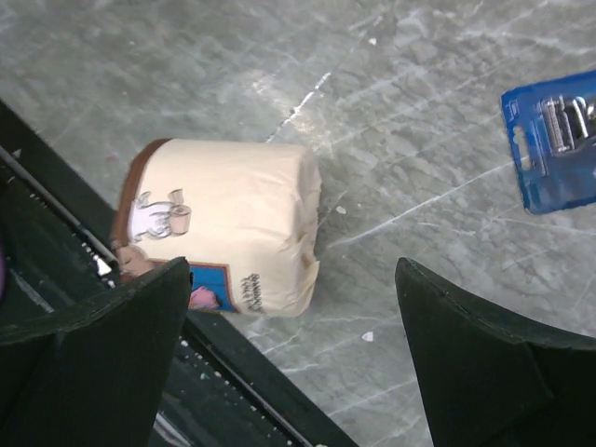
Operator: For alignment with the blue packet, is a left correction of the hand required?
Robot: No
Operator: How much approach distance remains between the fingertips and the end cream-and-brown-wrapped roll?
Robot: Roughly 55 mm ahead of the tips.
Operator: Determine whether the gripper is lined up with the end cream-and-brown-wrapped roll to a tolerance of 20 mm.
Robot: No
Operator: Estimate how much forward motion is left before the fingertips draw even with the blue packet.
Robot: It's 166 mm.
